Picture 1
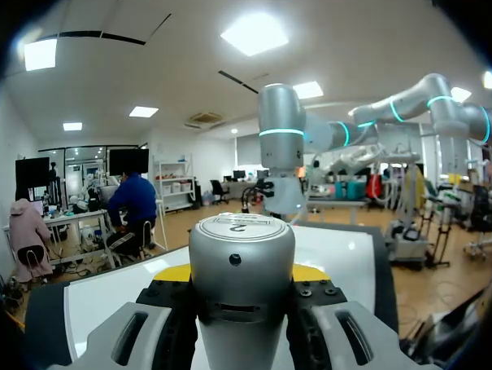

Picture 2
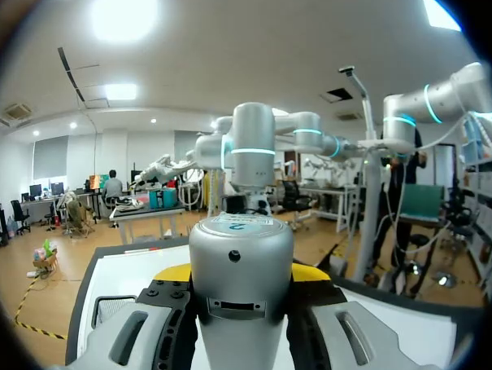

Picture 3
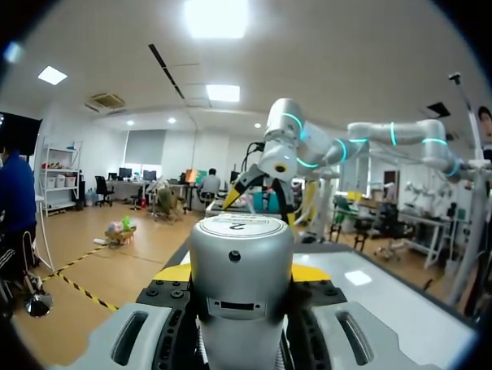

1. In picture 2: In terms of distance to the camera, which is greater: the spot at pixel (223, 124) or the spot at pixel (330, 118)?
the spot at pixel (330, 118)
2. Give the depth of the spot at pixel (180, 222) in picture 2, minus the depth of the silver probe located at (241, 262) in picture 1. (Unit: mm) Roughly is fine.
3463 millimeters
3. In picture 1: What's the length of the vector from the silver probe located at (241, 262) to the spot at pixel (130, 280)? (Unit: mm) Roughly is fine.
449 millimeters
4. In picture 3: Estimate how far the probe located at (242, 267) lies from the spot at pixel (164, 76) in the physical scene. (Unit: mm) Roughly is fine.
3120 millimeters
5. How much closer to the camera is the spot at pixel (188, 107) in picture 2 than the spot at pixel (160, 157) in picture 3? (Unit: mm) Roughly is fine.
1042 millimeters
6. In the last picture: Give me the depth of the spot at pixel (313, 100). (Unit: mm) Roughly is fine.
2823 millimeters
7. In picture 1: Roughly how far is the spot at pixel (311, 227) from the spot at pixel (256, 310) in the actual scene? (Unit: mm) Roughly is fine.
741 millimeters
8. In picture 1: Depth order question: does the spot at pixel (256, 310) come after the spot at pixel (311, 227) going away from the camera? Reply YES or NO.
NO
